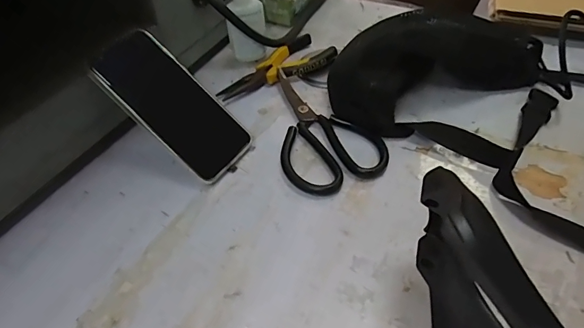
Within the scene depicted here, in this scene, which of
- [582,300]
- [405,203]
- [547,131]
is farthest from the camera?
[547,131]

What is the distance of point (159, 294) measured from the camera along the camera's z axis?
1.066 ft

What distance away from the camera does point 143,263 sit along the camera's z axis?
0.346 m

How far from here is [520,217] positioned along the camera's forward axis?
0.355m

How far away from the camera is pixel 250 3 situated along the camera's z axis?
1.639 ft

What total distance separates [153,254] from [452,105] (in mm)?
352

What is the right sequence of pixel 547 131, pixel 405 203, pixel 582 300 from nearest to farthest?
pixel 582 300, pixel 405 203, pixel 547 131

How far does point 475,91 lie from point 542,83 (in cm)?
7.2

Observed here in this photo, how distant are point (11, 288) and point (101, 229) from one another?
0.080 metres

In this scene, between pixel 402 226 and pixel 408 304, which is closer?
pixel 408 304

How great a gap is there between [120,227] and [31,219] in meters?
0.089

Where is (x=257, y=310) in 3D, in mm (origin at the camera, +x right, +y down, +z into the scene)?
(-27, 112, 311)

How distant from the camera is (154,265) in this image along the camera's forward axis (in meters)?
0.344

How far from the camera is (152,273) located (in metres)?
0.339

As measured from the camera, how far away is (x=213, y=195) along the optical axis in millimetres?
391

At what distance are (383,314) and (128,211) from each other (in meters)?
0.246

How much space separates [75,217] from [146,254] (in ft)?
0.282

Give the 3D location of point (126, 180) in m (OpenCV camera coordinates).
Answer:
(-0.167, 0.016, 0.411)

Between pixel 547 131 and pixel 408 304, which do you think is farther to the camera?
pixel 547 131

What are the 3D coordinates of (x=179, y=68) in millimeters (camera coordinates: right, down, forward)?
(-117, -99, 424)

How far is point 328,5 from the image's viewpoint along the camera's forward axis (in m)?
0.643

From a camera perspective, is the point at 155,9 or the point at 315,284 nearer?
the point at 315,284

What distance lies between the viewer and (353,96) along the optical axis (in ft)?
1.380
